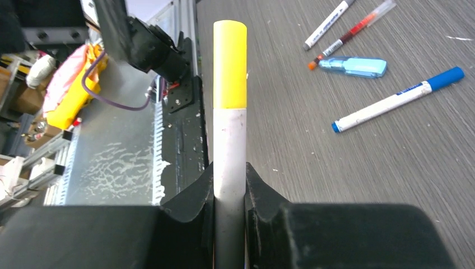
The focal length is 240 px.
How long is the yellow cap seen at (x=229, y=64), as best you can tell?
1: 4.5 centimeters
2: 2.9 centimeters
3: 1.9 centimeters
2
Estimate depth: the yellow cap seen at (x=229, y=64).
1: 25.9 centimeters
2: 8.1 centimeters
3: 14.5 centimeters
2
Please work out how wide the yellow cap seen at (x=229, y=64) is.
1.1 centimeters.
Is the white-barrelled pen seen at (x=229, y=145) nearer the camera than the blue-capped pen seen at (x=394, y=102), or is it the reverse?
1: the white-barrelled pen
2: the blue-capped pen
1
